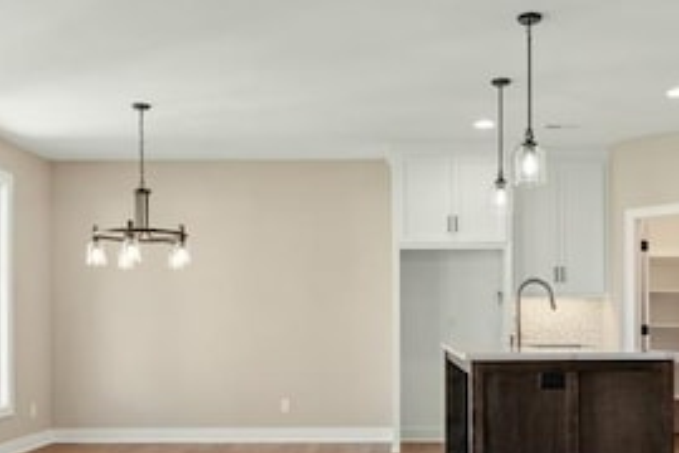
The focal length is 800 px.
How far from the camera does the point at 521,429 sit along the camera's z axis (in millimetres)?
3623

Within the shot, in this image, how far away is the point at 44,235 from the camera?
26.2 feet

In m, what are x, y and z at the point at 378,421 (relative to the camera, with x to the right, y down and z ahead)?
(0.39, 1.91, 7.57)

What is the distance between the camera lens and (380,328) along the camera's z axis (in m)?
7.70

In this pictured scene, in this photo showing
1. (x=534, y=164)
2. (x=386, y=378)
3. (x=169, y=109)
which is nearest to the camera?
(x=534, y=164)

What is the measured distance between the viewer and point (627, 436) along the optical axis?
11.7ft

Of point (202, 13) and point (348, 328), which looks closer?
point (202, 13)

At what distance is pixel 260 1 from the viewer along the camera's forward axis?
4167 millimetres

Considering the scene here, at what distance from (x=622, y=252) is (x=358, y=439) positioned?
120 inches

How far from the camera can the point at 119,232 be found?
6149mm

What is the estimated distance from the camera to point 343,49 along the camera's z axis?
15.8 feet

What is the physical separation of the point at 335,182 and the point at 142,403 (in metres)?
2.88

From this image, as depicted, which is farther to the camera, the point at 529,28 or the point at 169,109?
the point at 169,109

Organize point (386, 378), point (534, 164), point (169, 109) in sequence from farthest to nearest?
point (386, 378)
point (169, 109)
point (534, 164)

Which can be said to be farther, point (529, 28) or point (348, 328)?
point (348, 328)

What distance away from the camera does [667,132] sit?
6708 mm

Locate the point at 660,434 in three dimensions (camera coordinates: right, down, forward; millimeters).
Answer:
(1514, 977, 3555)

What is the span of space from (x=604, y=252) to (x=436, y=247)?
1.56 m

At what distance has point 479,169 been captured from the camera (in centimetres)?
735

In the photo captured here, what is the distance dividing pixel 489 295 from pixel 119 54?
13.8 feet

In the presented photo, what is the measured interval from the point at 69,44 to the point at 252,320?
364cm

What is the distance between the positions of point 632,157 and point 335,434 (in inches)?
149

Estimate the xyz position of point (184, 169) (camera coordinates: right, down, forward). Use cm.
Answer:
(-148, -52, 805)
